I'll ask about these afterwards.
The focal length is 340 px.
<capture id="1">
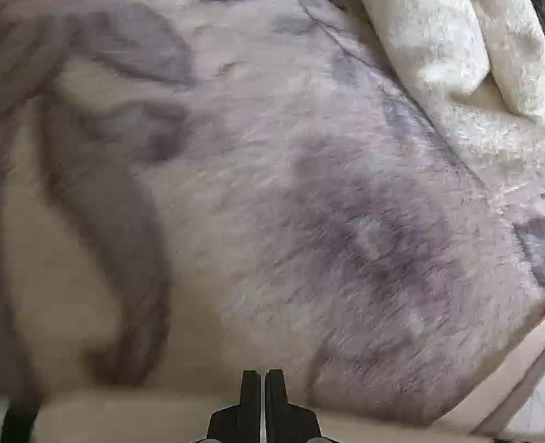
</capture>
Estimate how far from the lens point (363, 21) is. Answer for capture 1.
About 29.1 cm
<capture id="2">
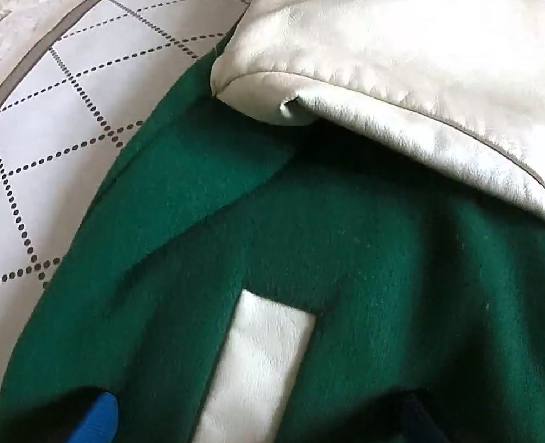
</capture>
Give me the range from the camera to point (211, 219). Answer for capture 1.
About 16.3 cm
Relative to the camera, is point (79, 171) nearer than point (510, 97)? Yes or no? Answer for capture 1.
Yes
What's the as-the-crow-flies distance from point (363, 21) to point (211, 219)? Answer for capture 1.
About 26.7 cm
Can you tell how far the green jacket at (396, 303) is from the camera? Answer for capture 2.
About 10.9 cm
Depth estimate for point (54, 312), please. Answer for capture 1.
About 12.0 cm
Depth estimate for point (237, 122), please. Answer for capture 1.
About 18.8 cm
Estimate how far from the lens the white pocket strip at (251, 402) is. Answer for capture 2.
About 9.6 cm
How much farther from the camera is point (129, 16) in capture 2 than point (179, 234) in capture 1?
6.4 cm
